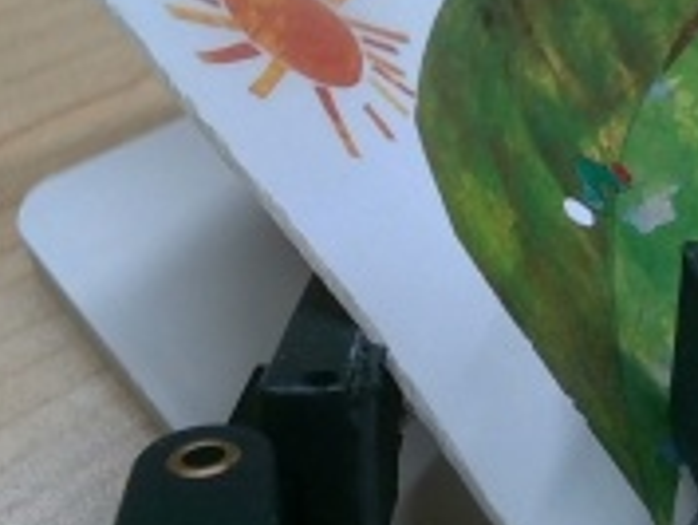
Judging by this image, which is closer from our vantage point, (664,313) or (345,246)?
(345,246)

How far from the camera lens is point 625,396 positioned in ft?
0.31

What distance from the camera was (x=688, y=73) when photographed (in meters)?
0.16

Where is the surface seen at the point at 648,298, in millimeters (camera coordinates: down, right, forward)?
(5, 40, 111)

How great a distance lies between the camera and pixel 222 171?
6.51 inches

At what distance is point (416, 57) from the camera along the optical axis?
0.12 meters

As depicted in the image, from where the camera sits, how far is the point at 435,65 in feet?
0.41

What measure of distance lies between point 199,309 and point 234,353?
1.0 cm

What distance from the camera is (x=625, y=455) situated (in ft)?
0.30

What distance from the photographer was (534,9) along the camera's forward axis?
0.522ft

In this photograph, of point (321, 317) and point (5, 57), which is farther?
point (5, 57)

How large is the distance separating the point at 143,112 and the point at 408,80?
0.07m

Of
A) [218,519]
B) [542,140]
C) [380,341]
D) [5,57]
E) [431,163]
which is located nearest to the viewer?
[218,519]

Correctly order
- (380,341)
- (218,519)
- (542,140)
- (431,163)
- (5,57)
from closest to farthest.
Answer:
(218,519), (380,341), (431,163), (542,140), (5,57)

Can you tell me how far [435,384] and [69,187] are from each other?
99mm

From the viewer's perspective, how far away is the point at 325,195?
0.09m

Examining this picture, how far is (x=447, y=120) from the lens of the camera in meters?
0.11

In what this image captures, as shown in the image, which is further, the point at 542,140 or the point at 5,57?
the point at 5,57

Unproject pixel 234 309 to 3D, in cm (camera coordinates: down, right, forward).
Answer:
(0.8, -1.9, 14.8)

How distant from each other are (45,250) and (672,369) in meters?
0.10

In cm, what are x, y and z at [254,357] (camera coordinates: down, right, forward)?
(1.5, -1.5, 14.2)

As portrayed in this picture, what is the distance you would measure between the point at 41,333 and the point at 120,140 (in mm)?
43
